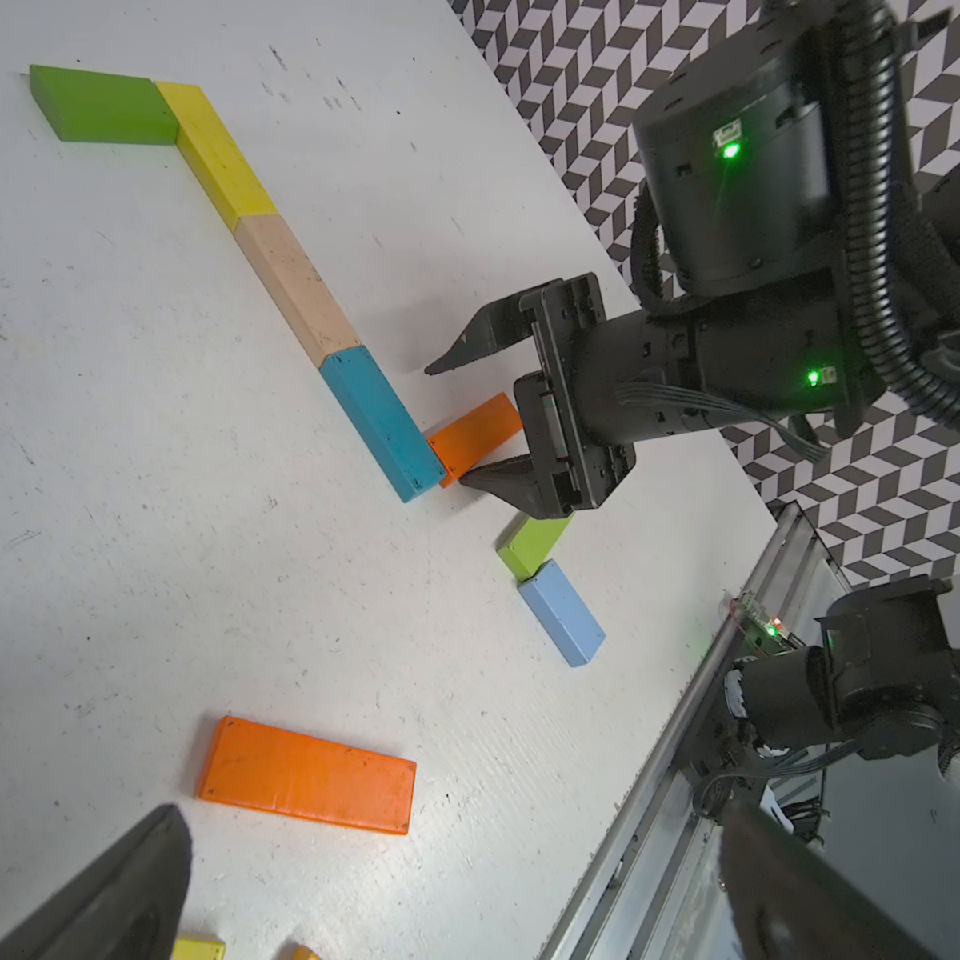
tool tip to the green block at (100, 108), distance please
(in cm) approx 35.6 cm
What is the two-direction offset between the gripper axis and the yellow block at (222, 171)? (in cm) left: 12.0 cm, up: 11.2 cm
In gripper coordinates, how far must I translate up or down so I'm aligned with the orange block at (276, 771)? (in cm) down: 9.7 cm
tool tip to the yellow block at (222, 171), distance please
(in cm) approx 34.6 cm
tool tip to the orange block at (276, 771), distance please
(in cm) approx 14.3 cm
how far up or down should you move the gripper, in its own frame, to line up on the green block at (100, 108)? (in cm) up: 13.7 cm
